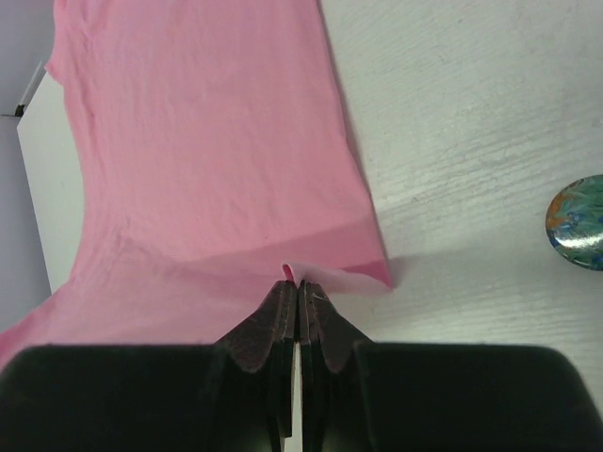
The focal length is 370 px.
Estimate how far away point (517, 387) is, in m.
0.03
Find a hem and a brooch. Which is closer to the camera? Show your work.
Hem: at (207, 160), depth ≈ 35.8 cm
Brooch: at (578, 222), depth ≈ 17.1 cm
Depths: 17.1 < 35.8
Answer: brooch
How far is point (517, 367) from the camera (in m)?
0.03
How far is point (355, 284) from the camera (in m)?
0.25
